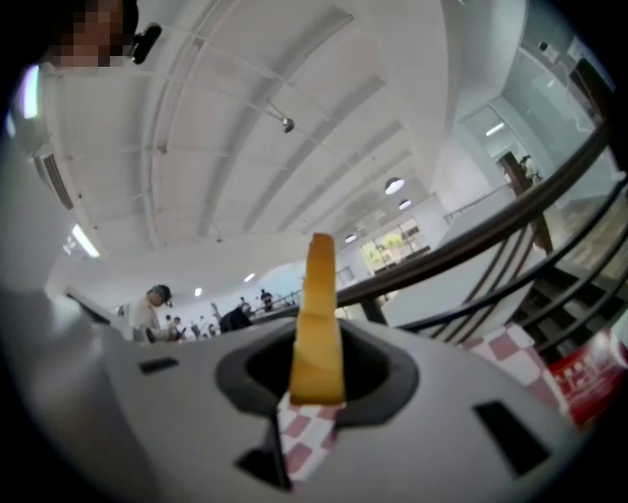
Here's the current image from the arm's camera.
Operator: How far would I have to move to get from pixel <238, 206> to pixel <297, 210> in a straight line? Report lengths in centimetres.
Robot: ~212.6 centimetres
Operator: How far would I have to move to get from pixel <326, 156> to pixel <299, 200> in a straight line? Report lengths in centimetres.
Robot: ~186.0 centimetres
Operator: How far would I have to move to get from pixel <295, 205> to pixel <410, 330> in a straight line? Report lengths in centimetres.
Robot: ~514.0 centimetres
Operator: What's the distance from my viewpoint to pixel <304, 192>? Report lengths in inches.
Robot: ~180.4 inches
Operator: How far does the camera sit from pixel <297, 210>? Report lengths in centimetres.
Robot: ~530.5 centimetres
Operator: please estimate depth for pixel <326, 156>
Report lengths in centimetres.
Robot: ~347.6 centimetres
